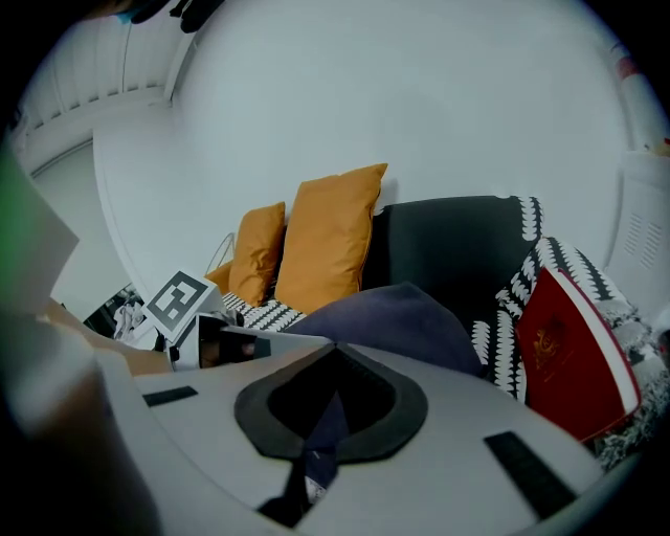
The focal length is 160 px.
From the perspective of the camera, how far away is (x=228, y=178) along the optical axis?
960mm

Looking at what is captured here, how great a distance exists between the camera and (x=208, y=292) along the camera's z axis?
0.114 meters

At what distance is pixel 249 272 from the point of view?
0.692 metres

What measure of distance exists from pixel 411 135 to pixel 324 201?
0.354 metres

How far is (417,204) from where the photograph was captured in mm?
457

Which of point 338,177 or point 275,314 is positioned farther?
point 275,314

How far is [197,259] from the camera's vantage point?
4.775ft

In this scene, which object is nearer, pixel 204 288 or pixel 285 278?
pixel 204 288

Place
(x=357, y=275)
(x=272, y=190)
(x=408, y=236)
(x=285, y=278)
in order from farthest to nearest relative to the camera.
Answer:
(x=272, y=190)
(x=285, y=278)
(x=408, y=236)
(x=357, y=275)

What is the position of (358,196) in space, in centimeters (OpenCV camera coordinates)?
(5.9, -19.3, 41.1)

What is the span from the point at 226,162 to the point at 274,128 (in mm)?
592

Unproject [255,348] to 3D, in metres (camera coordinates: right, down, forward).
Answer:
(-0.068, 0.069, 0.116)

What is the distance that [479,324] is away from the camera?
1.044ft

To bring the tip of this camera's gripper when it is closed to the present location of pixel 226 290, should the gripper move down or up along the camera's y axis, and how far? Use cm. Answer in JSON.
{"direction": "down", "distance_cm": 11.7}

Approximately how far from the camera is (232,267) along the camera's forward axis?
2.612ft

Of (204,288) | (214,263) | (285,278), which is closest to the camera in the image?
(204,288)

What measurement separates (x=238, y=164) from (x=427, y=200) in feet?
3.686

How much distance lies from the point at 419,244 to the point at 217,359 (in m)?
0.528

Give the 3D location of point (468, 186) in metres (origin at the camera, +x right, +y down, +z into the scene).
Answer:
(0.398, -0.242, 0.368)

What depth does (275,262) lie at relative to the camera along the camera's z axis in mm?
775

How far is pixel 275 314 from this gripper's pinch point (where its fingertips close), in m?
0.565

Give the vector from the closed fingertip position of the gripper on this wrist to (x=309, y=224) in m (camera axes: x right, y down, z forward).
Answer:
(-0.083, -0.190, 0.395)

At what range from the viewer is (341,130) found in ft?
1.564

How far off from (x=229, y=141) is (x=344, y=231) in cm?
112.4

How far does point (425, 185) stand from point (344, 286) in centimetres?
41.0

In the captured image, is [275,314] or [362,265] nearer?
[362,265]

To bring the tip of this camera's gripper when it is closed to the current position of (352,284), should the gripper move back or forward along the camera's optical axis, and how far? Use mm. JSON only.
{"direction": "forward", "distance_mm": 304}
